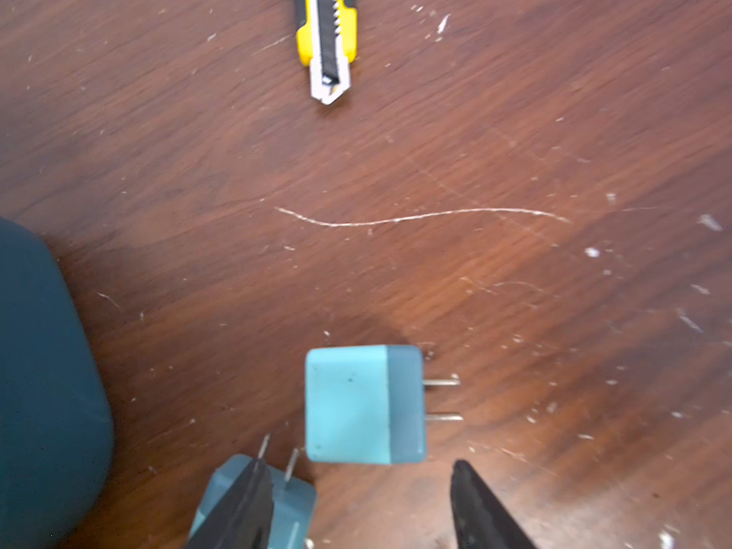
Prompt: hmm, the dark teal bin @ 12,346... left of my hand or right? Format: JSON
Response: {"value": "left"}

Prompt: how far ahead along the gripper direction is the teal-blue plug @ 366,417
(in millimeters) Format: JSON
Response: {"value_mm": 26}

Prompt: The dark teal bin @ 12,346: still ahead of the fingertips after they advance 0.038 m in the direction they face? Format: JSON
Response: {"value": false}

